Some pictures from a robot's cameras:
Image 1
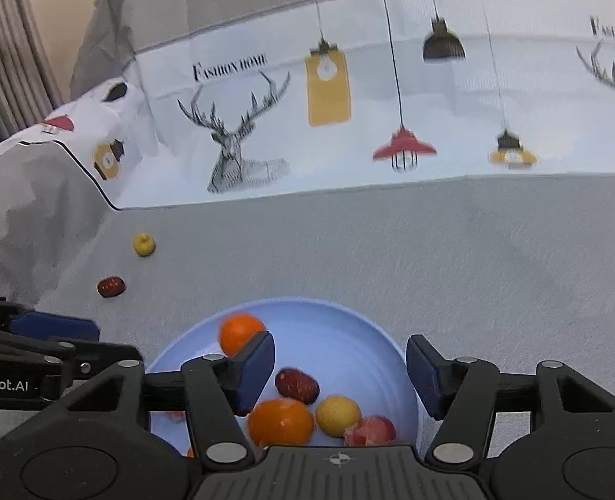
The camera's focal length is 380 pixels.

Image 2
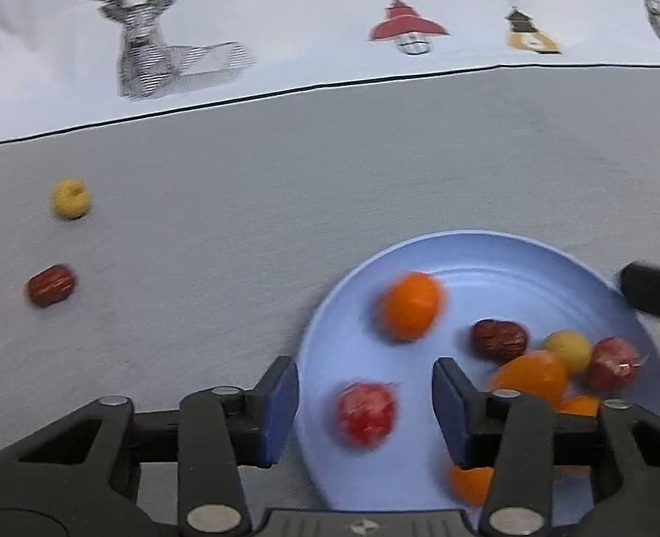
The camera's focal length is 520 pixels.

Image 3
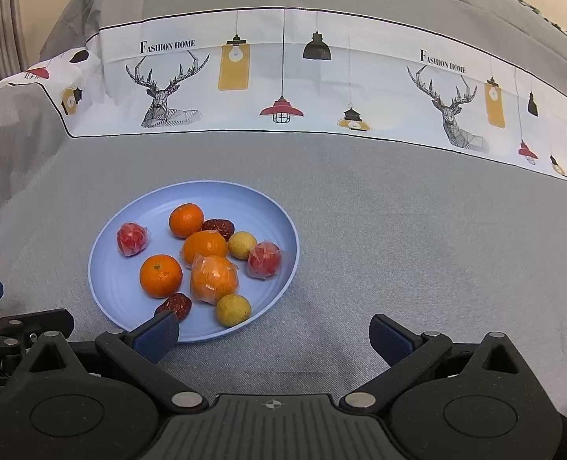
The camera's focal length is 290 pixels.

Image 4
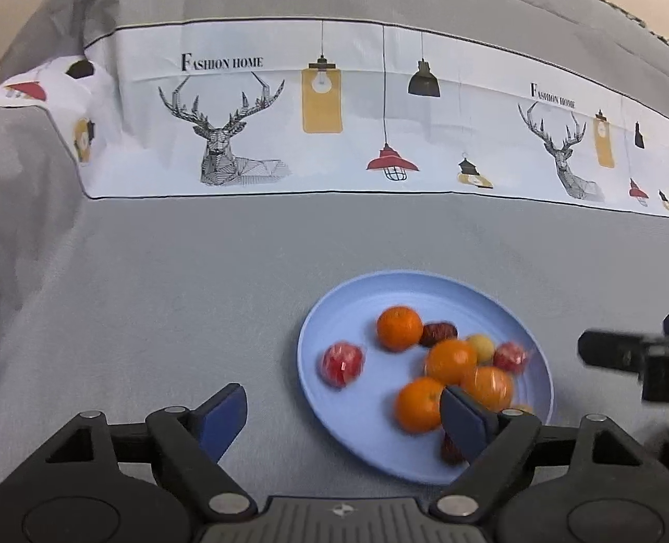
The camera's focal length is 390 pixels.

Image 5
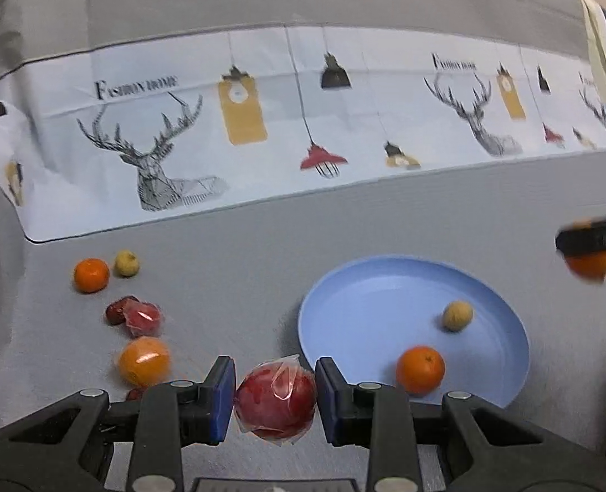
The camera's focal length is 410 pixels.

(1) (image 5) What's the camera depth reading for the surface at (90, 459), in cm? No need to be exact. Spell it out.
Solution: seven centimetres
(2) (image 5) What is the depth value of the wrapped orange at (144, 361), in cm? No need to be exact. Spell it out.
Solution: twenty-eight centimetres
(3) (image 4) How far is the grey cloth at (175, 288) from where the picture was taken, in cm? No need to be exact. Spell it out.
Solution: thirty-four centimetres
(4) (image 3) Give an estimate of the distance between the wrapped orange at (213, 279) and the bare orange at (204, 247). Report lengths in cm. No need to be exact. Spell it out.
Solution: four centimetres
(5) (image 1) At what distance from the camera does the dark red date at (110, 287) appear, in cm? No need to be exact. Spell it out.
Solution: thirty-eight centimetres
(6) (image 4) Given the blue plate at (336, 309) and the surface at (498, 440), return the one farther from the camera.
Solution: the blue plate at (336, 309)
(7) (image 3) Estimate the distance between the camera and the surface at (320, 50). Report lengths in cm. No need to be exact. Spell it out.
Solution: fifty-two centimetres
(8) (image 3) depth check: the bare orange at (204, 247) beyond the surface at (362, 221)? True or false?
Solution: false
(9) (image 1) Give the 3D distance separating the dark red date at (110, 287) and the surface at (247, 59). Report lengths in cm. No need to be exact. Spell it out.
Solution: thirty-nine centimetres
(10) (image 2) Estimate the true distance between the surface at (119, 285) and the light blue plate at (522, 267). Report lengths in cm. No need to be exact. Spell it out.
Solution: twenty-four centimetres
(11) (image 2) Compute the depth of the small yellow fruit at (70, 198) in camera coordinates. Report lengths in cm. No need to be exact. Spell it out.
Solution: thirty-one centimetres
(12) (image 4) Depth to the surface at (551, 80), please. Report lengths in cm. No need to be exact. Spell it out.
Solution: sixty-two centimetres
